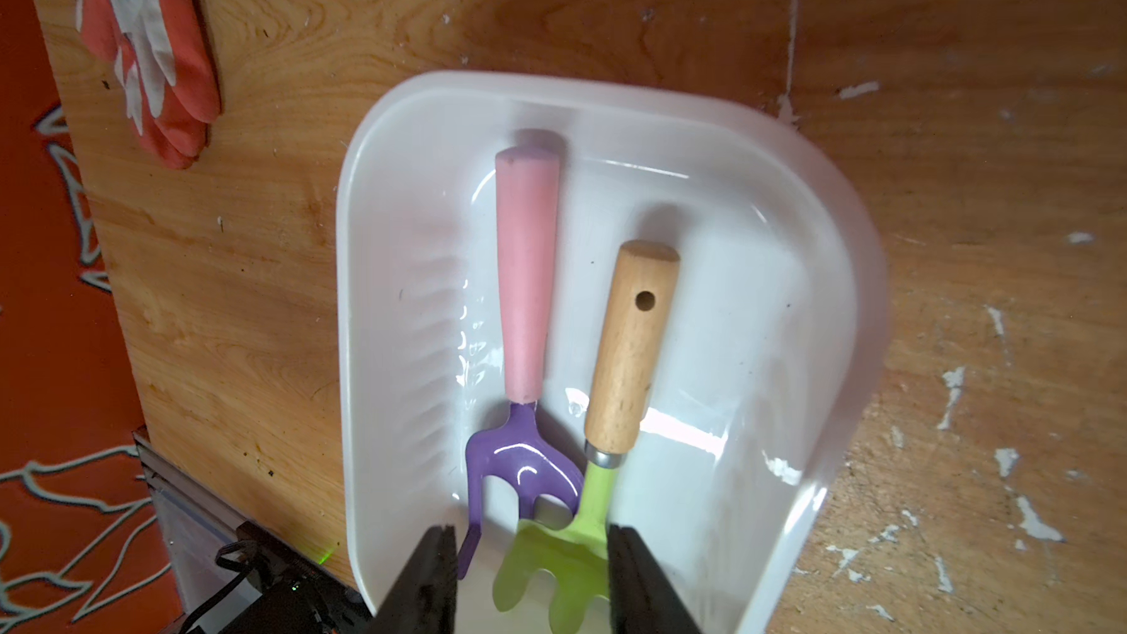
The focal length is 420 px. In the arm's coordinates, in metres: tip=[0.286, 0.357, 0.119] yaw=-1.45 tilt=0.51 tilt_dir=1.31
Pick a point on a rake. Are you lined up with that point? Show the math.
Rake: pixel (632, 343)
Where the gripper would land: (646, 395)
Offset right in the image ~ -0.004 m
Offset up in the image ~ 0.022 m
Image right, in the arm's axes = (cos(yaw), sin(yaw)) = (cos(-1.45), sin(-1.45)) = (0.121, -0.993)
Image up, in the arm's axes = (-sin(yaw), cos(yaw)) = (0.993, 0.121)
Move = offset right * image right + offset up * image up = -0.004 * (0.121, -0.993) + 0.022 * (0.993, 0.121) = (0.021, 0.007) m
New position = tip + move = (0.286, 0.357) + (0.021, 0.007) = (0.307, 0.364) m
Distance to move = sqrt(0.021**2 + 0.007**2) = 0.022 m
Lined up (within 0.02 m)? 0.022 >= 0.02, so no
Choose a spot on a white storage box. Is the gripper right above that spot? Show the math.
White storage box: pixel (766, 310)
Where the gripper would land: (646, 395)
Offset right in the image ~ 0.038 m
Offset up in the image ~ 0.035 m
Image right, in the arm's axes = (cos(yaw), sin(yaw)) = (cos(-1.45), sin(-1.45)) = (0.121, -0.993)
Image up, in the arm's axes = (-sin(yaw), cos(yaw)) = (0.993, 0.121)
Move = offset right * image right + offset up * image up = 0.038 * (0.121, -0.993) + 0.035 * (0.993, 0.121) = (0.039, -0.033) m
New position = tip + move = (0.286, 0.357) + (0.039, -0.033) = (0.325, 0.324) m
Distance to move = sqrt(0.039**2 + (-0.033)**2) = 0.051 m
Lined up (within 0.02 m)? 0.051 >= 0.02, so no
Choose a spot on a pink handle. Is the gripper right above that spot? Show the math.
Pink handle: pixel (526, 284)
Where the gripper would land: (646, 395)
Offset right in the image ~ -0.051 m
Offset up in the image ~ 0.038 m
Image right, in the arm's axes = (cos(yaw), sin(yaw)) = (cos(-1.45), sin(-1.45)) = (0.121, -0.993)
Image up, in the arm's axes = (-sin(yaw), cos(yaw)) = (0.993, 0.121)
Move = offset right * image right + offset up * image up = -0.051 * (0.121, -0.993) + 0.038 * (0.993, 0.121) = (0.032, 0.055) m
New position = tip + move = (0.286, 0.357) + (0.032, 0.055) = (0.318, 0.412) m
Distance to move = sqrt(0.032**2 + 0.055**2) = 0.064 m
Lined up (within 0.02 m)? 0.064 >= 0.02, so no
